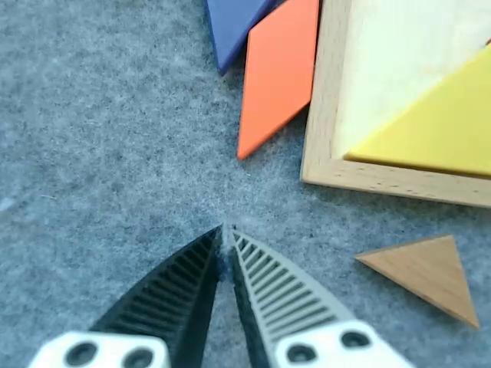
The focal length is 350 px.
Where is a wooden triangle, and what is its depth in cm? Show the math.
Pixel: (422, 268)
Endpoints: (415, 294), (450, 235)
Apparent span = √((450 - 415)² + (294 - 235)²) = 69 px
True span ≈ 2.3 cm
Depth = focal length · true span / apparent span = 350 · 2.3 / 69 = 11.7 cm
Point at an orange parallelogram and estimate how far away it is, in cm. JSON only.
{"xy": [280, 73], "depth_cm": 12.4}
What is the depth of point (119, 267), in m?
0.132
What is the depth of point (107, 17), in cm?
13.8
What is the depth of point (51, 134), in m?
0.137
